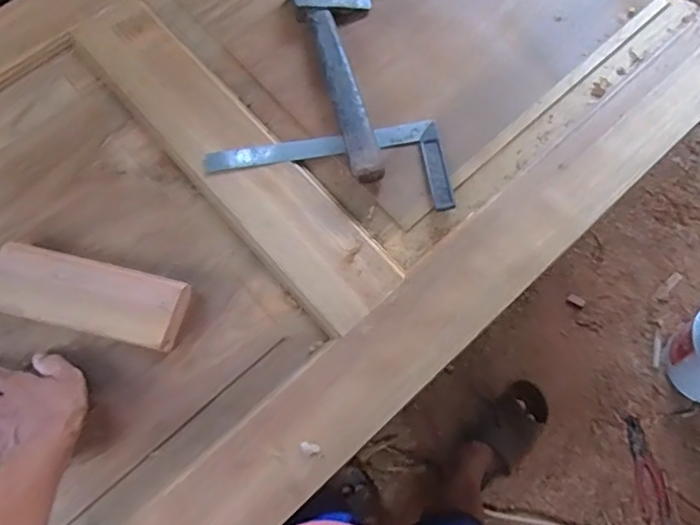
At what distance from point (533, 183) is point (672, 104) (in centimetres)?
22.7

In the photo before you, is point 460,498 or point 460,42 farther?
point 460,498

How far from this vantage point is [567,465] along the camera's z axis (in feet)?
4.15

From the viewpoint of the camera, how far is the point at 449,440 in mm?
1302

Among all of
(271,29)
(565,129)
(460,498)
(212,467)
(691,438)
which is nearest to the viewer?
(212,467)

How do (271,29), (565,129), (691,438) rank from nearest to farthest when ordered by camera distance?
(565,129) → (271,29) → (691,438)

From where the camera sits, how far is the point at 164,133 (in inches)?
31.72

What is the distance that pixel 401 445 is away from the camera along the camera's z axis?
1326mm

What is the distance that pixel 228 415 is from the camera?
0.69 metres

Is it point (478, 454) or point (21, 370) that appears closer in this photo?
point (21, 370)

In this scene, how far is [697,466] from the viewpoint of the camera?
1.21 metres

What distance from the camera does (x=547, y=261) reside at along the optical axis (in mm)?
701

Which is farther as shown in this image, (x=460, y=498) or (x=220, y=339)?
(x=460, y=498)

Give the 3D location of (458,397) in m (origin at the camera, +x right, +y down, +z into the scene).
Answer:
(0.243, 0.297, 1.322)

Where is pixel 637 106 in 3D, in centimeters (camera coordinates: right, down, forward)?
(38.7, -21.0, 75.7)

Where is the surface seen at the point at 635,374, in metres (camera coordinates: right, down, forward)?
(0.634, 0.247, 1.291)

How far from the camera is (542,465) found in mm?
1273

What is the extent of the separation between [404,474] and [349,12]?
950mm

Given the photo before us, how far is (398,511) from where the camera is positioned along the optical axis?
1292 mm

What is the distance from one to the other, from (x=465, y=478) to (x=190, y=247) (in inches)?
26.58

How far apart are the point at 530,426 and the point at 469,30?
0.80 m

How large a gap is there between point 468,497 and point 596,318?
530 mm

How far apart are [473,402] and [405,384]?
0.69m
